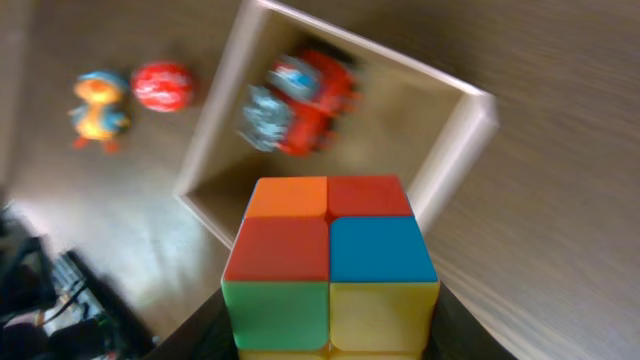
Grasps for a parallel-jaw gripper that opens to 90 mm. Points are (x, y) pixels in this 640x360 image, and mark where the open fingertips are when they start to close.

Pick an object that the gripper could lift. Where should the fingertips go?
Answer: [[161, 117], [177, 58]]

